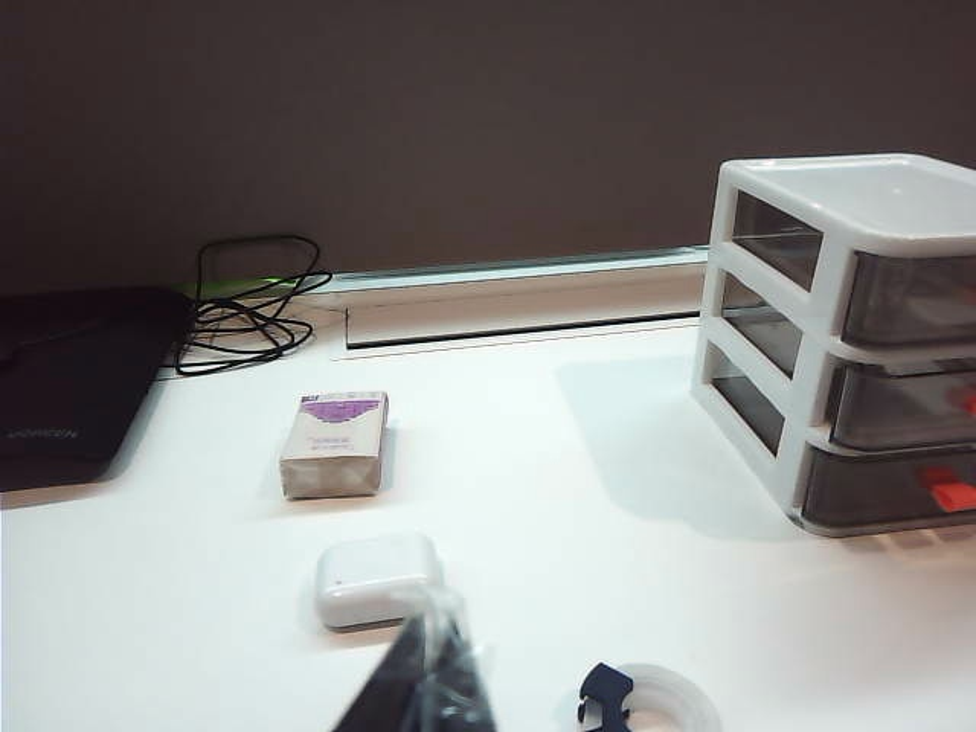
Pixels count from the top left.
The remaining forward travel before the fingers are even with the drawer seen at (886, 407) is 21 cm.
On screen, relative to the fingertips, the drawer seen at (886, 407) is higher.
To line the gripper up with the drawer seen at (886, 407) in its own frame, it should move 18 cm to the right and 9 cm down.
